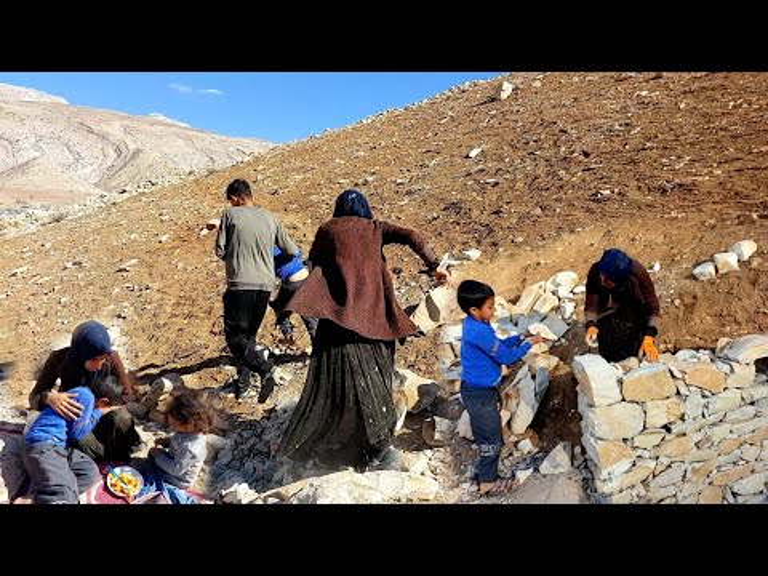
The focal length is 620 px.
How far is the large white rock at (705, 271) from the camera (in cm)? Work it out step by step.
Edge pixels: (691, 271), (716, 271)
Physical size ~ 17.5 cm
Size in pixels = 716 - 691 = 25 px
Distance = focal length * physical size / size in pixels = 620 * 17.5 / 25 = 434.0 cm
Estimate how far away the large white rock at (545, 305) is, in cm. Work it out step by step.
Edge pixels: (554, 295), (538, 312)
Physical size ~ 18.9 cm
Size in pixels = sqrt((554 - 538)**2 + (312 - 295)**2) = 23 px
Distance = focal length * physical size / size in pixels = 620 * 18.9 / 23 = 509.5 cm
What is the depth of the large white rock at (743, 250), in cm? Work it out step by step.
Edge pixels: (755, 242), (738, 259)
Physical size ~ 17.6 cm
Size in pixels = sqrt((755 - 738)**2 + (259 - 242)**2) = 24 px
Distance = focal length * physical size / size in pixels = 620 * 17.6 / 24 = 454.7 cm
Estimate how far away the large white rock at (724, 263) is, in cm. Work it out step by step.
Edge pixels: (713, 262), (737, 256)
Physical size ~ 17.6 cm
Size in pixels = sqrt((737 - 713)**2 + (262 - 256)**2) = 25 px
Distance = focal length * physical size / size in pixels = 620 * 17.6 / 25 = 436.5 cm
